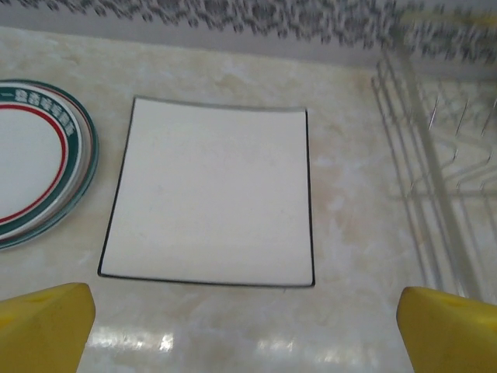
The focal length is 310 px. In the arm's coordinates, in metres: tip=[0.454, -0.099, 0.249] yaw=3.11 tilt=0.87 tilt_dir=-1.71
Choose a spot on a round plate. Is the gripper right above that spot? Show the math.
Round plate: pixel (40, 134)
Spot straight below the gripper: (216, 315)
Gap right in the image ≈ -0.204 m
Gap up in the image ≈ 0.185 m
Image right, in the arm's axes = (cos(yaw), sin(yaw)) = (cos(3.11), sin(3.11)) = (-1.000, 0.032)
Image up, in the arm's axes = (-sin(yaw), cos(yaw)) = (-0.032, -1.000)
Move = gap right · image right + gap up · image up = -0.204 · (-1.000, 0.032) + 0.185 · (-0.032, -1.000) = (0.198, -0.192) m
Goal = tip + move = (0.454, -0.099) + (0.198, -0.192) = (0.652, -0.291) m
Distance to move = √(0.198² + (-0.192)²) = 0.276 m
Lined up (within 0.02 m)? 0.276 ≥ 0.02, so no
